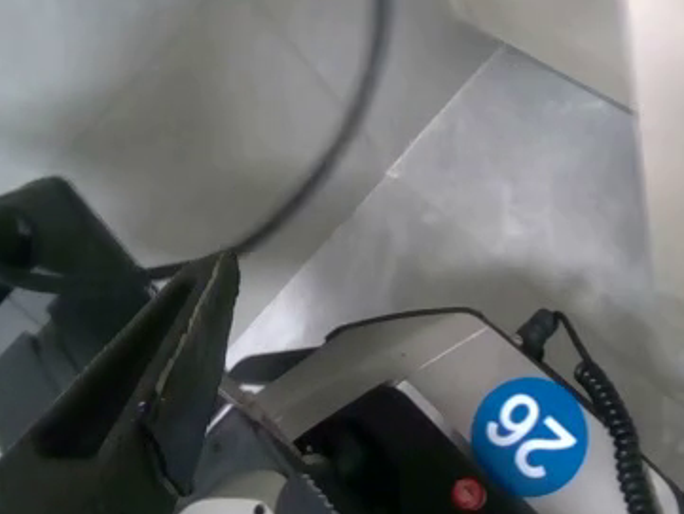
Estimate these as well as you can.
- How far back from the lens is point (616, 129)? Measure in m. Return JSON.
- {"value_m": 0.778}
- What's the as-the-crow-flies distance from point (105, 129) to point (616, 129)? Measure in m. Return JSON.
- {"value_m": 0.606}
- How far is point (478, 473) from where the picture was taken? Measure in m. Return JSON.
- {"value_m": 0.531}
